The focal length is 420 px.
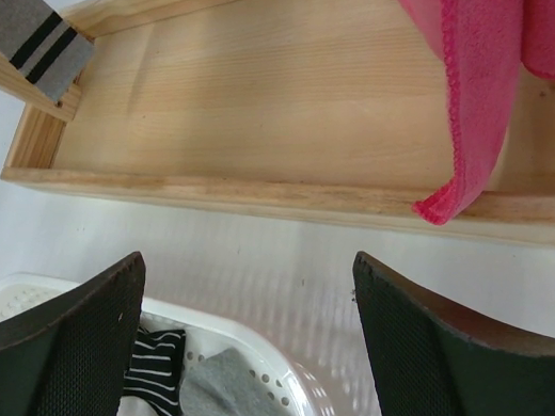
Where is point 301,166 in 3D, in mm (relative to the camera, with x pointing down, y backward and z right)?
(-32, -329, 18)

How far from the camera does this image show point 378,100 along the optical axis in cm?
31.2

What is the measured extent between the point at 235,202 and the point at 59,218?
0.974ft

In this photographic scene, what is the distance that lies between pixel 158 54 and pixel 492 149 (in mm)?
392

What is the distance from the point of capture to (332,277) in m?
0.297

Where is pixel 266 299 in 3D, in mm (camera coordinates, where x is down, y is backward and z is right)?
(69, -317, -9)

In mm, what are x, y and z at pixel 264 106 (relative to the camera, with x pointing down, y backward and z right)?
(-89, -366, -12)

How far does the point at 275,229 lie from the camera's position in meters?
0.330

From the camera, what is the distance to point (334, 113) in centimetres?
32.8

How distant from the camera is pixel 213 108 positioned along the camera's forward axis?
1.297ft

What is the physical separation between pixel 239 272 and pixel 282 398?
9.9 centimetres

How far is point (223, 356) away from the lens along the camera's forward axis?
0.303 m

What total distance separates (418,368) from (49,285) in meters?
0.307

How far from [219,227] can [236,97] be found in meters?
0.123

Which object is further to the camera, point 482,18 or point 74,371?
point 482,18

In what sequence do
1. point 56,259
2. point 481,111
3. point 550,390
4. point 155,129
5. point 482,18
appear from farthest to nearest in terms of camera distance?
1. point 56,259
2. point 155,129
3. point 481,111
4. point 482,18
5. point 550,390

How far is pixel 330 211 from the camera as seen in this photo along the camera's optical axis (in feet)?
0.854

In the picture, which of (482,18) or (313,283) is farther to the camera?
(313,283)

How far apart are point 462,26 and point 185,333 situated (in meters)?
0.298

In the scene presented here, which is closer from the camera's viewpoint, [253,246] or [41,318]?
[41,318]

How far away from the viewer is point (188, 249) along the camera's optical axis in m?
0.370

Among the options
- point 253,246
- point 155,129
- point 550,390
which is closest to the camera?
point 550,390

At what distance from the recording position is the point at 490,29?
11.5cm
